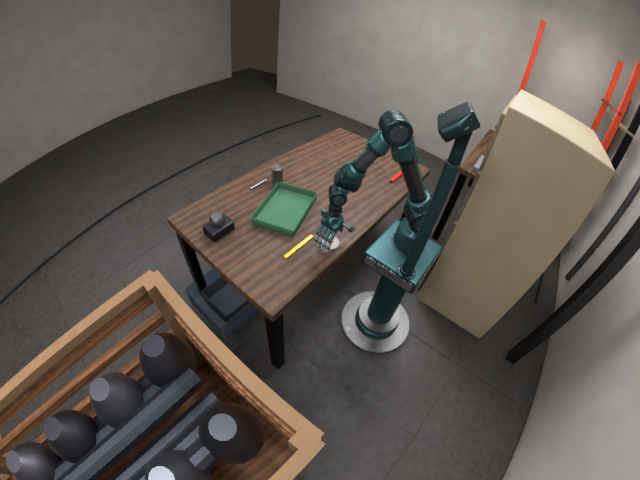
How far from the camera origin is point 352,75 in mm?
3902

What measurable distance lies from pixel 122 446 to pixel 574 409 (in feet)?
7.253

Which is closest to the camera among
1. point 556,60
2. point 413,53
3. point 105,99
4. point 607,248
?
point 607,248

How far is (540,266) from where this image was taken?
1.349 m

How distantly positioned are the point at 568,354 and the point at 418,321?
1.192 meters

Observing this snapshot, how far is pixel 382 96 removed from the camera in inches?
149.96

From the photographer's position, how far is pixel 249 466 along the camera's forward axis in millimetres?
1170

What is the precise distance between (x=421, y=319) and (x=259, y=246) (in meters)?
1.320

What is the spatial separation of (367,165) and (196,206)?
100.5 cm

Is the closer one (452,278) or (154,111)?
(452,278)

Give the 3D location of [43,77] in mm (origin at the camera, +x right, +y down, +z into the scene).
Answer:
(-4185, -2459, 2651)

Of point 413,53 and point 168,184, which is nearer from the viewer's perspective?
point 168,184

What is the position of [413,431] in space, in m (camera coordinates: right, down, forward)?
(0.558, 1.143, 1.475)

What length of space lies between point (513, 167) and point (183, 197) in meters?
2.760

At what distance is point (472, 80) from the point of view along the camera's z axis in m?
2.886

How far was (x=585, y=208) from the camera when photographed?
1030 mm

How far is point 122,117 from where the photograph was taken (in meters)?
4.144

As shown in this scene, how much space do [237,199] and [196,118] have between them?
3.244 metres

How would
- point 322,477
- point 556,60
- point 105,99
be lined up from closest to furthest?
point 322,477 → point 556,60 → point 105,99

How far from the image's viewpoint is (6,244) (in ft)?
6.682

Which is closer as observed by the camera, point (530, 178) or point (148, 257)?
point (530, 178)

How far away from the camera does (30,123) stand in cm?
284.1

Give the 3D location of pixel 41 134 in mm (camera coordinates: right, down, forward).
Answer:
(-4461, -1690, 3101)
